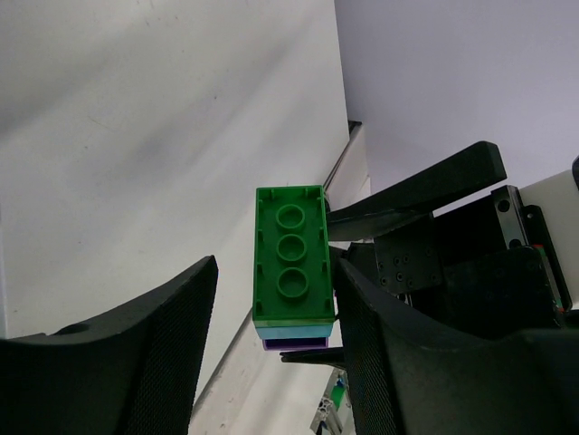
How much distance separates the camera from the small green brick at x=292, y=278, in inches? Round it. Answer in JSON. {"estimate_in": 6}
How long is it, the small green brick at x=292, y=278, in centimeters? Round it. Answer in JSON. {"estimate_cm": 6}
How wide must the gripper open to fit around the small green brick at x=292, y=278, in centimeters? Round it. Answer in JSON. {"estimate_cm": 3}
